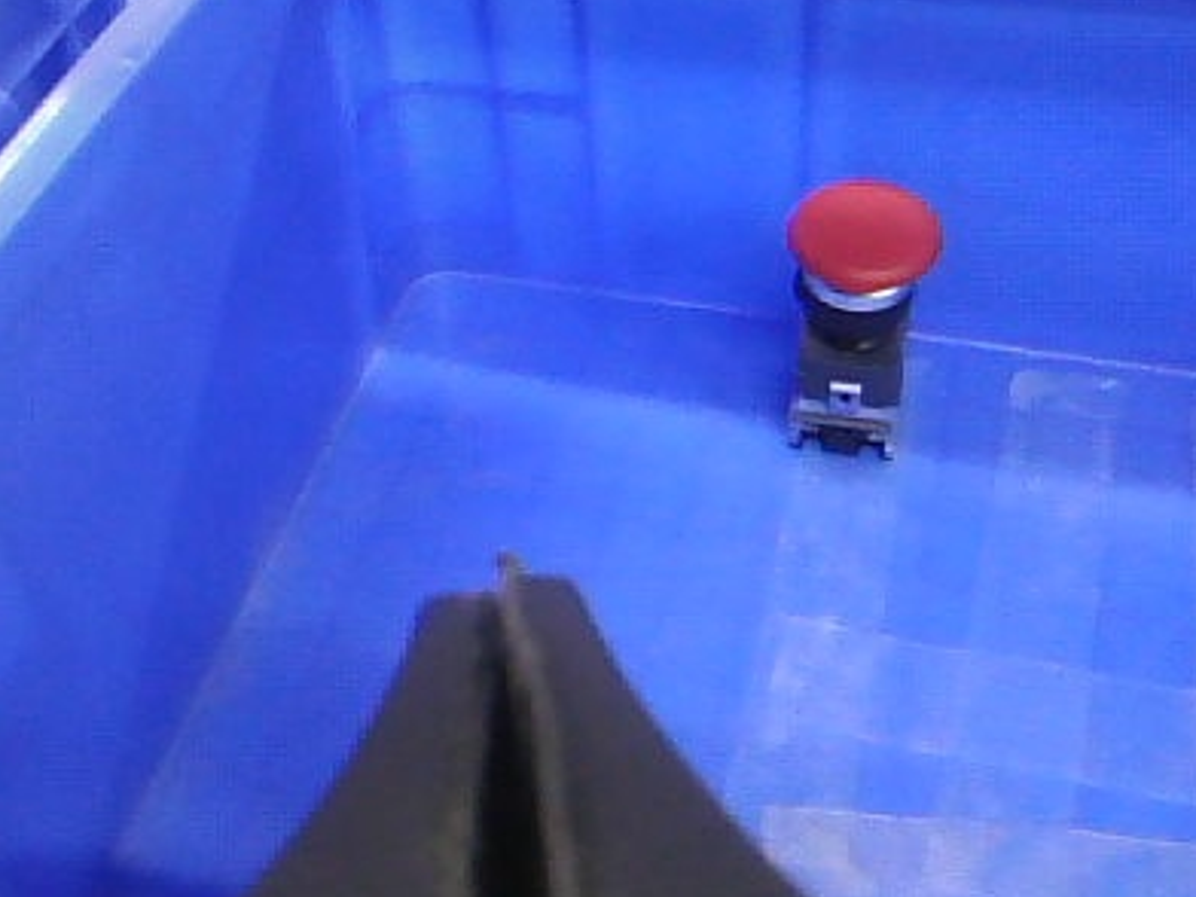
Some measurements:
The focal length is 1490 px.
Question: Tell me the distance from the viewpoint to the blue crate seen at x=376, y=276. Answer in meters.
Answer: 0.452

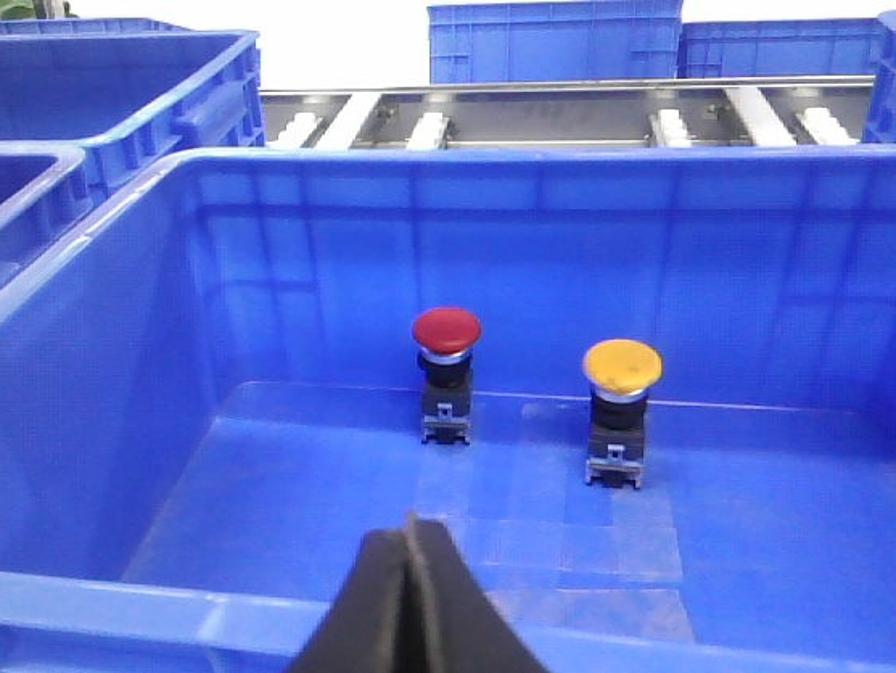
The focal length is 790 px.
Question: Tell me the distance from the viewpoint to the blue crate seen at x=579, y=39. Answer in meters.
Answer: 1.010

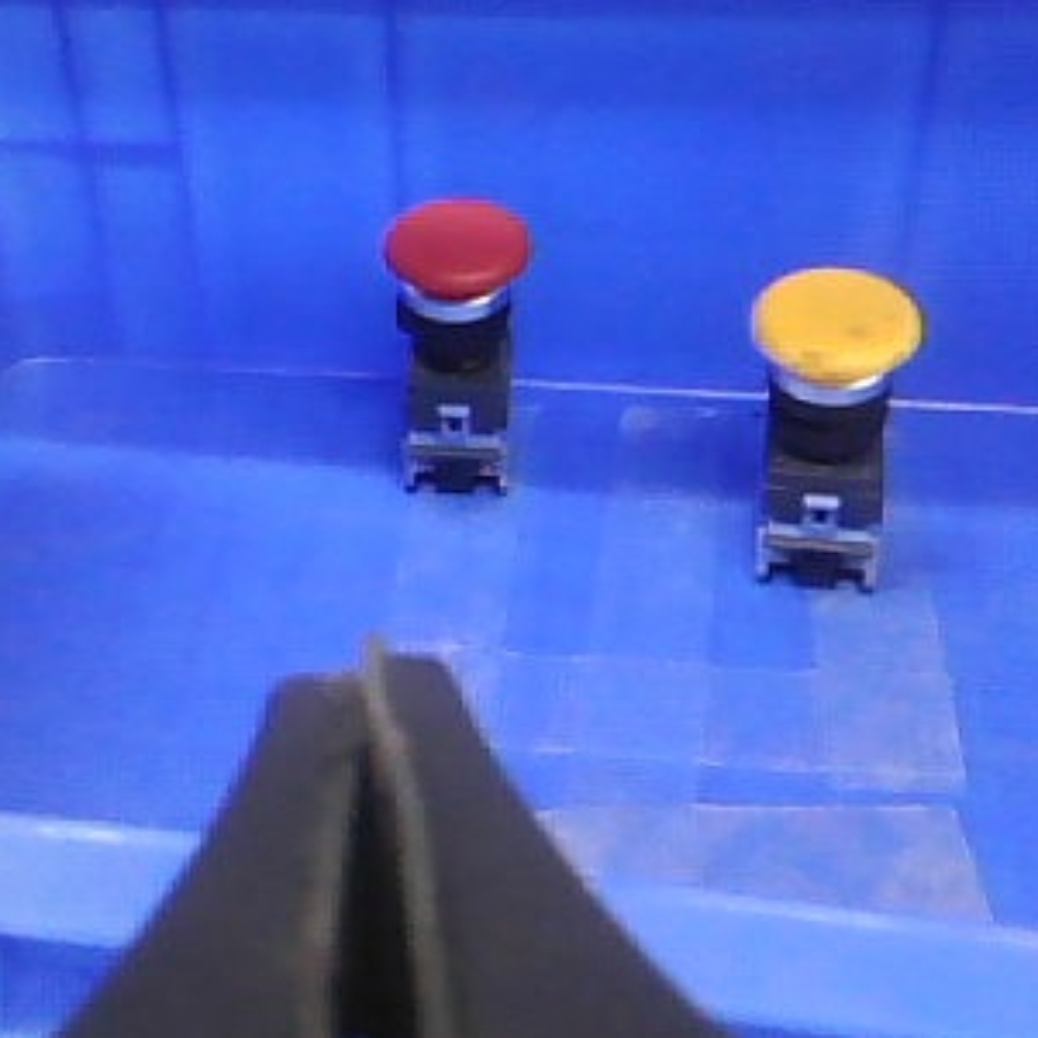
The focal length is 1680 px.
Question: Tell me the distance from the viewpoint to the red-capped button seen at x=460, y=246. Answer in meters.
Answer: 0.413

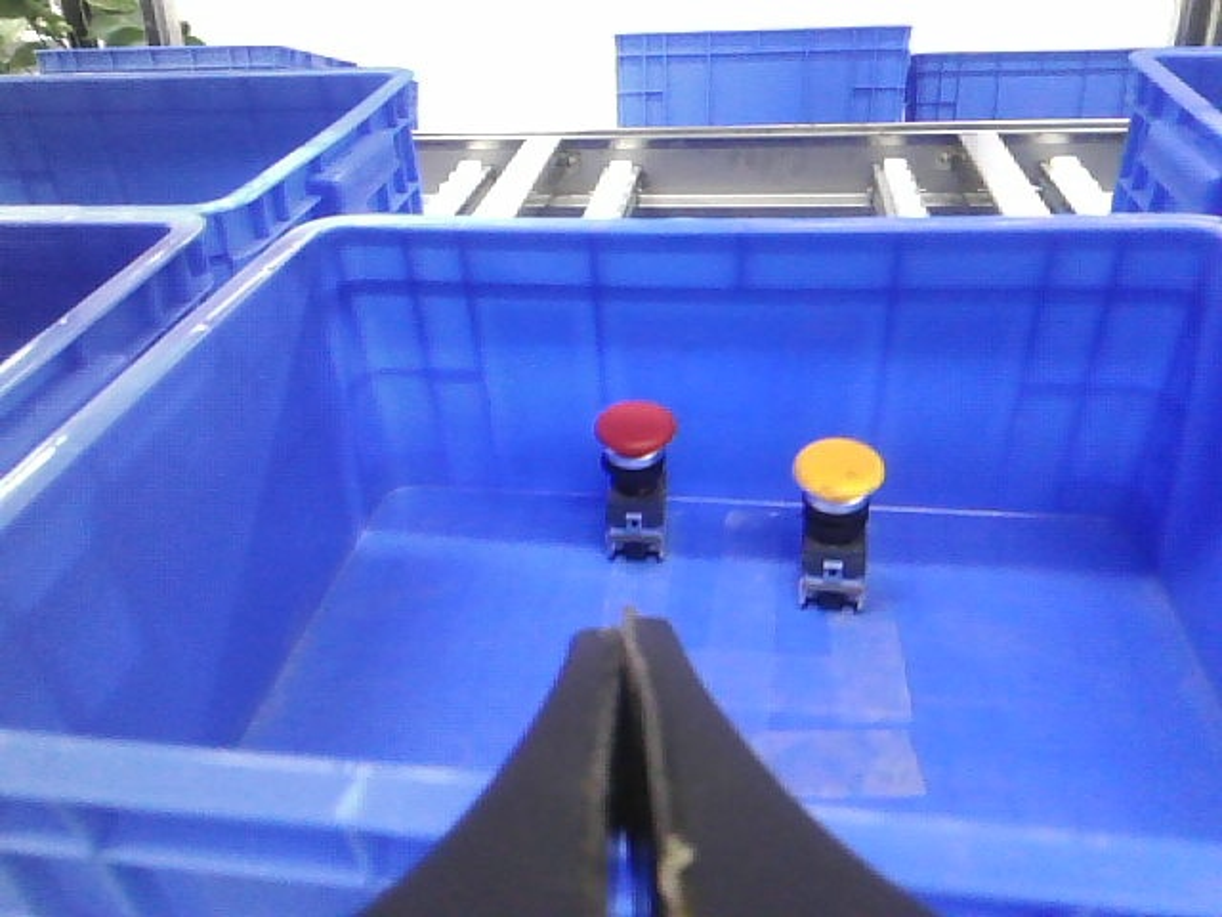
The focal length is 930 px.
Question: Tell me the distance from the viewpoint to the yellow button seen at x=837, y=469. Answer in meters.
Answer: 0.388

